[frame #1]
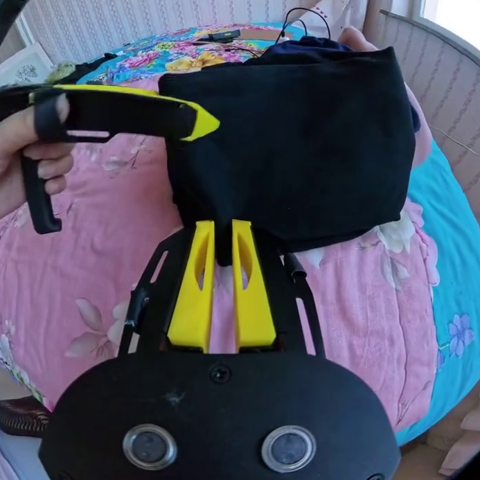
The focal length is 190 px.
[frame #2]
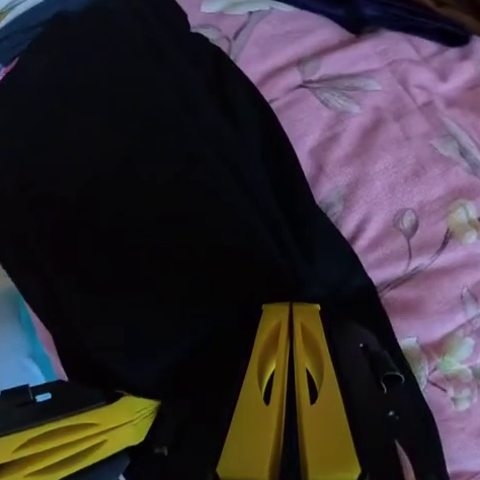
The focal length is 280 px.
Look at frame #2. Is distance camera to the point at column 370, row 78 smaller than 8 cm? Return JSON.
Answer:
{"answer": false}
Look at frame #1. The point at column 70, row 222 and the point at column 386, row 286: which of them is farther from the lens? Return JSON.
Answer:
{"answer": "point at column 70, row 222"}
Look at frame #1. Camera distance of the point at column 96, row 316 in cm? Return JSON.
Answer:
{"answer_cm": 19.7}
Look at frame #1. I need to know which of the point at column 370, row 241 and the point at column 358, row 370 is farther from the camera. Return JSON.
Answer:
{"answer": "point at column 370, row 241"}
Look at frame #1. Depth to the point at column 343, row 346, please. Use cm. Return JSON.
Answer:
{"answer_cm": 18.2}
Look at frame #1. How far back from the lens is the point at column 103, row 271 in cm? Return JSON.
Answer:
{"answer_cm": 22.1}
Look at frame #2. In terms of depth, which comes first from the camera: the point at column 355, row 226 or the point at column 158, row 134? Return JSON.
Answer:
{"answer": "point at column 355, row 226"}
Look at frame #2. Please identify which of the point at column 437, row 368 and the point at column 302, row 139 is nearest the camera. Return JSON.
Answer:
{"answer": "point at column 437, row 368"}
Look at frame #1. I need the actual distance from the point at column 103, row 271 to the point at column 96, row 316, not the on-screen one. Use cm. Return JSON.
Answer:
{"answer_cm": 6.1}
